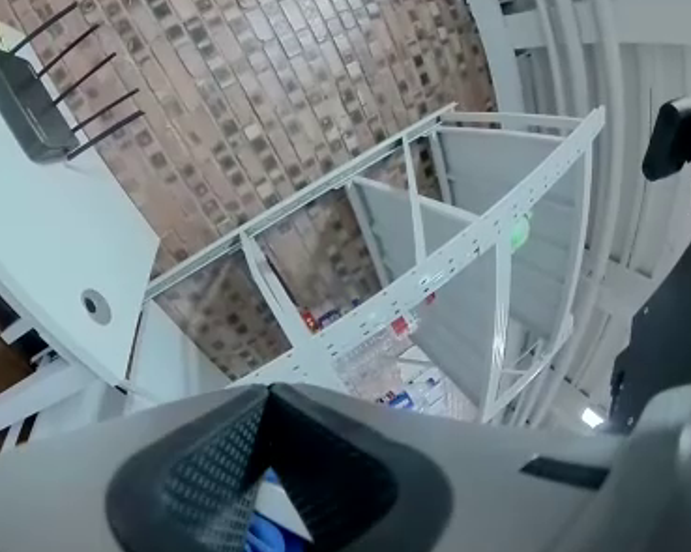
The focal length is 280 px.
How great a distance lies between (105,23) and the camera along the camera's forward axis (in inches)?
16.70

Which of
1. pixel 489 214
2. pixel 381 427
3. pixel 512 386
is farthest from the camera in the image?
pixel 512 386

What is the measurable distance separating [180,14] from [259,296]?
1.05 meters

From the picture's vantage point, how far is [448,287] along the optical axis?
86.2 centimetres

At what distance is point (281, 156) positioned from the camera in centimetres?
89.5

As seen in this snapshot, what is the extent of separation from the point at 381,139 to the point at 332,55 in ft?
1.21

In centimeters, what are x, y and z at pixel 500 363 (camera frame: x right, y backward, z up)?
(50.5, -90.3, -28.5)

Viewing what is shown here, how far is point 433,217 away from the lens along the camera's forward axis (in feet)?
2.38

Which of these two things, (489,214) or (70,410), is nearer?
(489,214)

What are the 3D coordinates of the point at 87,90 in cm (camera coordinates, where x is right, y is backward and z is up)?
(-72.2, -48.9, 53.7)

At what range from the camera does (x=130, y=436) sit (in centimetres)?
5.5

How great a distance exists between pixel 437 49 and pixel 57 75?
55.95 inches

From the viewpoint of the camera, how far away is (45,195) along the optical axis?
0.996 feet

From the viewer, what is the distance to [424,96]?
1.07 m

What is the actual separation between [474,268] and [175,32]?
1.06 metres

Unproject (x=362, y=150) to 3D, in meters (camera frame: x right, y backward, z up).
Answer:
(0.079, -1.038, 0.476)

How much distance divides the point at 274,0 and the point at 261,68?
0.24m

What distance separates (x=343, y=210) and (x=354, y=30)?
68.0 cm

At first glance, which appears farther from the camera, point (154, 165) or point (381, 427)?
point (154, 165)

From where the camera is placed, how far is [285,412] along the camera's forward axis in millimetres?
95

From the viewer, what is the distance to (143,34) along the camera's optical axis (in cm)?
50.1

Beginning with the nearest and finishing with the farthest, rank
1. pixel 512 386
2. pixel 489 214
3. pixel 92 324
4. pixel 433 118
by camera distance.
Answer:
pixel 92 324 → pixel 489 214 → pixel 433 118 → pixel 512 386

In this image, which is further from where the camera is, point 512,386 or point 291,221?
point 512,386
